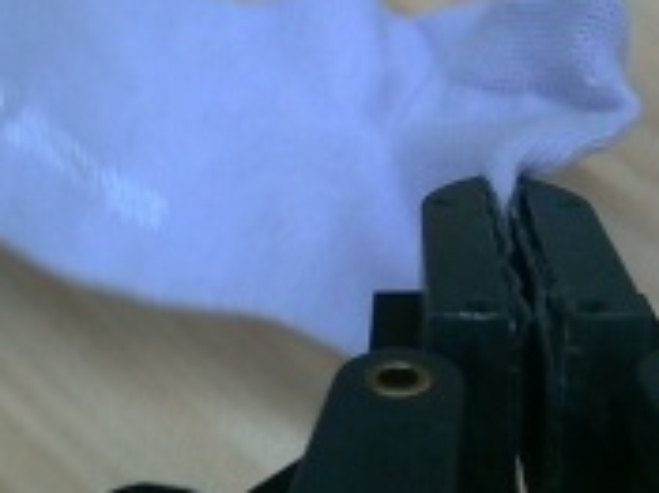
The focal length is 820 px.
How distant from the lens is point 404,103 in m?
0.152

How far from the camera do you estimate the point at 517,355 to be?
0.079m

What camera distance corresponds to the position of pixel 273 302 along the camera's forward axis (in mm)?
123

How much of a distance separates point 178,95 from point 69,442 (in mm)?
65

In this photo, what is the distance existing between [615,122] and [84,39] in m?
0.101

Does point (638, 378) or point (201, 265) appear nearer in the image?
point (638, 378)

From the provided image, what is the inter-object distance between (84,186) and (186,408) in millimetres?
40

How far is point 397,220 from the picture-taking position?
0.432 ft

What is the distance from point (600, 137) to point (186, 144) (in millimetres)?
72

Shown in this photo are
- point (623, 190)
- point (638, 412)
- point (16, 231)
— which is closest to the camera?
point (638, 412)

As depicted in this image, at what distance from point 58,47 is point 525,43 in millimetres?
85

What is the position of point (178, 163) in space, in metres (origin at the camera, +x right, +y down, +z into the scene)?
(-0.026, -0.015, 0.145)

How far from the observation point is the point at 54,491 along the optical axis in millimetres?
140

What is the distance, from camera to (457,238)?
9.1cm

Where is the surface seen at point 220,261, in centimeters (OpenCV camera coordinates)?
(-1.6, 0.2, 12.9)

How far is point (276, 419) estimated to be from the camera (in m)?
0.138

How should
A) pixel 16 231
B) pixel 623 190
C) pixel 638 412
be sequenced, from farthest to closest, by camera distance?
pixel 623 190 > pixel 16 231 > pixel 638 412

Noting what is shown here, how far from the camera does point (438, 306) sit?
0.079 m

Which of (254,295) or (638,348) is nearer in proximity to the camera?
(638,348)

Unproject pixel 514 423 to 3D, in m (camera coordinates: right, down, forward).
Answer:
(0.018, 0.017, 0.080)

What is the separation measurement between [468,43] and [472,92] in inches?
0.43

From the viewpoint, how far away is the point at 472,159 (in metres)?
0.128

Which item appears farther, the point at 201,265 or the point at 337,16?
the point at 337,16
